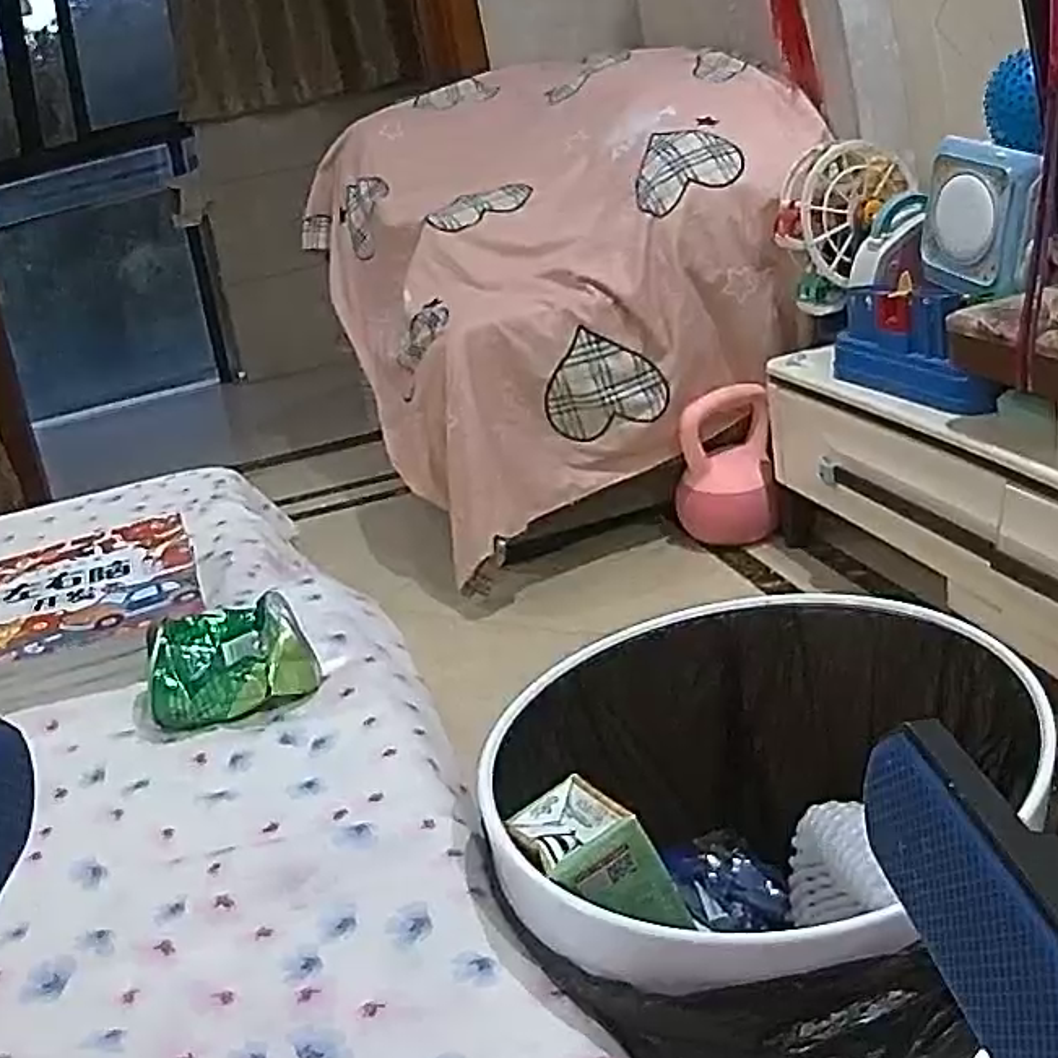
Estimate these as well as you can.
Question: The blue plastic wrapper — depth (mm)?
Answer: 372

Question: Please work out how wide the green packet near <218, 663> is. Use mm.
Answer: 79

Question: Is the pink kettlebell nearer to the camera than the green packet near <218, 663>, or the other way round?
Answer: green packet

Question: Based on this photo, what's the distance between the green packet near <218, 663> and the pink kettlebell near <724, 501> (mm)?
Answer: 1281

